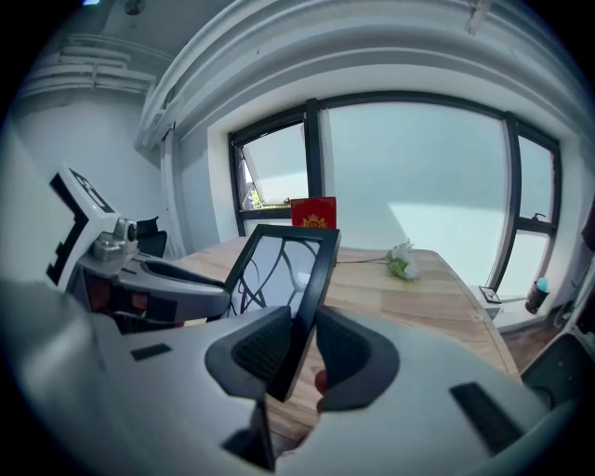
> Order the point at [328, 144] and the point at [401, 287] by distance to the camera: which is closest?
The point at [401, 287].
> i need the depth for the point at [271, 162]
128.9 cm.
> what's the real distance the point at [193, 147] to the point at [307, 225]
160.6 cm.
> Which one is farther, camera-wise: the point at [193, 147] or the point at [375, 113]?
The point at [193, 147].
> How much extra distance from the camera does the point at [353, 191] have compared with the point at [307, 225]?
48.1 cm.
